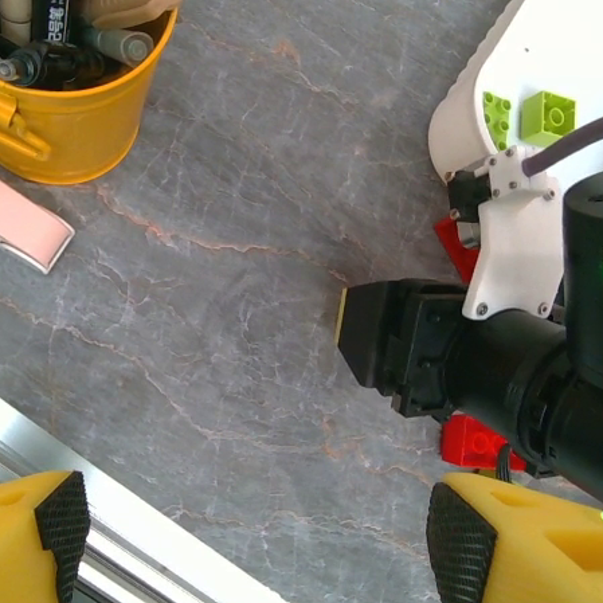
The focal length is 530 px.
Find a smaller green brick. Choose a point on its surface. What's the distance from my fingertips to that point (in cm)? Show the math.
Where the fingertips would meet: at (257, 497), depth: about 9.4 cm
Smaller green brick: at (545, 113), depth: about 38.1 cm
Ahead = object depth - fingertip depth = 38.1 - 9.4 = 28.7 cm
Right of the fingertips: about 21.3 cm
Down from the fingertips: about -17.2 cm
Distance = sqrt(ahead^2 + right^2 + down^2) = sqrt(28.7^2 + 21.3^2 + (-17.2)^2) = 39.7 cm
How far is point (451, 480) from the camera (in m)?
0.085
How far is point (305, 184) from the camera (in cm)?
33.8
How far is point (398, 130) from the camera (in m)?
0.364
